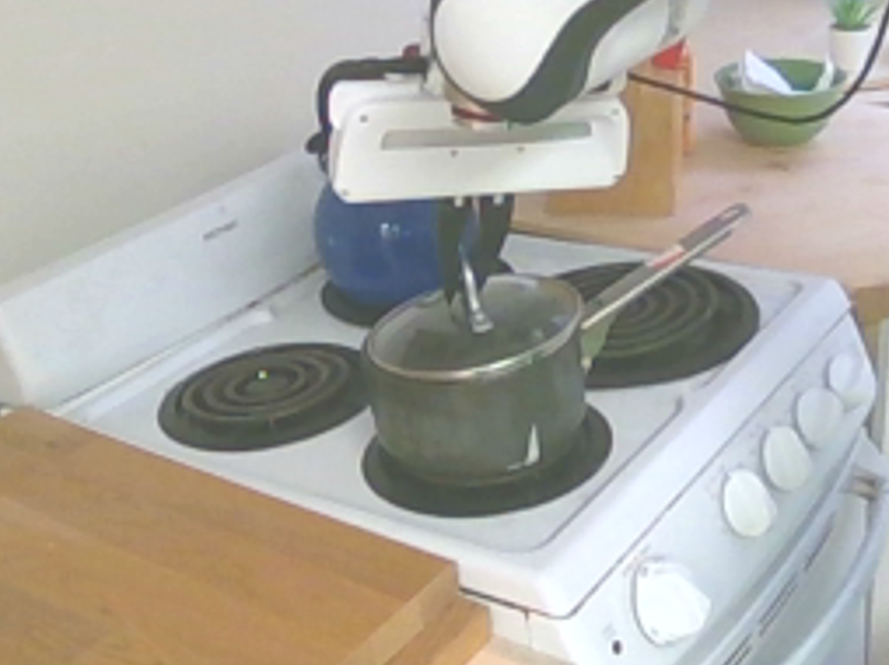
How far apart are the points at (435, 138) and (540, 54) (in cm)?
20.7
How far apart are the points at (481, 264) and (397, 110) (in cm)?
14.4
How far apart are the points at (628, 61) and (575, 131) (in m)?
0.165
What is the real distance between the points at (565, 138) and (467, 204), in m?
0.080
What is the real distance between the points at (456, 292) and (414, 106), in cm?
15.7
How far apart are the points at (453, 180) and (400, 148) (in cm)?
4.4
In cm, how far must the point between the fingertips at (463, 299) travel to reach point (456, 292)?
2.0
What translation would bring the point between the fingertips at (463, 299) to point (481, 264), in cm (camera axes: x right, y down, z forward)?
1.2, -2.5, -2.9
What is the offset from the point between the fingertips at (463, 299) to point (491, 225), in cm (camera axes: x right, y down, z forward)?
1.9, -5.1, -4.6
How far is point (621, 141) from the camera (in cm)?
93.0
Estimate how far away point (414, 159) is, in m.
0.908
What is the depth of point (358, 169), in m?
0.903
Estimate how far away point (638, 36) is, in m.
0.756
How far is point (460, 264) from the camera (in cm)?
97.4
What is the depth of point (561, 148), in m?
0.929
